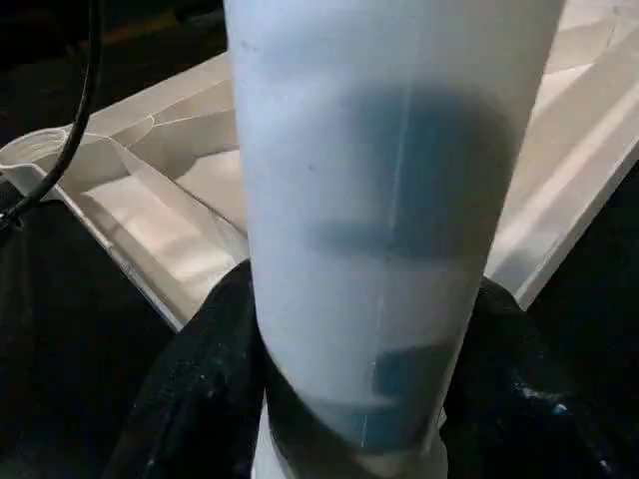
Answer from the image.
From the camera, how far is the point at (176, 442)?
5.2 centimeters
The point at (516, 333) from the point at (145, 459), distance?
6.0 centimeters
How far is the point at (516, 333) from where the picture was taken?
6.7 centimeters
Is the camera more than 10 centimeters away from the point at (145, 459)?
no
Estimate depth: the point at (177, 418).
5.4 centimeters
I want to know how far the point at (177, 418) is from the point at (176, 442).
0.3 centimeters
